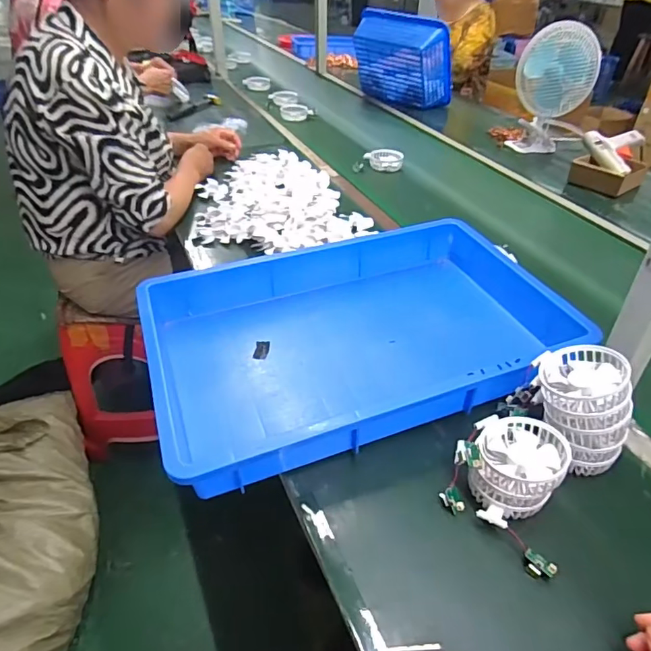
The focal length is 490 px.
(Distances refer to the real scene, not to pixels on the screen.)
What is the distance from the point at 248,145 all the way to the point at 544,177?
0.778 m

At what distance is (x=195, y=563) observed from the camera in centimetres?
118.3

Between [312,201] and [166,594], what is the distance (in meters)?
0.953

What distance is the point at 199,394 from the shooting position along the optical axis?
0.654 m

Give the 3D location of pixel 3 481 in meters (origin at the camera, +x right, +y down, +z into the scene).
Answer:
(-0.680, 0.332, 1.054)

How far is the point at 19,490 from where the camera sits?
1.062m

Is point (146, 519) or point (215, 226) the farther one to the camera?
point (146, 519)

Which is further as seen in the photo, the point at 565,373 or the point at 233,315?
the point at 233,315

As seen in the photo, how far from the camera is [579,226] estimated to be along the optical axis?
3.160ft

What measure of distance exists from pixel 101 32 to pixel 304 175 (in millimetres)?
438

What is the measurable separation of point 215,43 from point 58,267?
1.175 meters

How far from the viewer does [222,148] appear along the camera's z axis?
1.240 m

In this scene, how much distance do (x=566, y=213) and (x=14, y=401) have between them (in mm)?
1373

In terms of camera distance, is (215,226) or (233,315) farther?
(215,226)

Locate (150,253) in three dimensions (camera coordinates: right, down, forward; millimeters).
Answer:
(-379, -155, 1088)

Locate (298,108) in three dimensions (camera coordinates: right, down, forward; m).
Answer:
(-0.080, -0.670, 1.543)

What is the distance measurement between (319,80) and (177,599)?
5.827 ft

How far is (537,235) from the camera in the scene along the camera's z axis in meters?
1.016

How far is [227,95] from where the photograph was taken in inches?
65.61

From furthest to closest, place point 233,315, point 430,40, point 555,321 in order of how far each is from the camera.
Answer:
point 430,40, point 233,315, point 555,321

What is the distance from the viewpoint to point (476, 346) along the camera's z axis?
0.660 meters

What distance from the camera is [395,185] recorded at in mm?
1192

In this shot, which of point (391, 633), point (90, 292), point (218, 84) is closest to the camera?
point (391, 633)
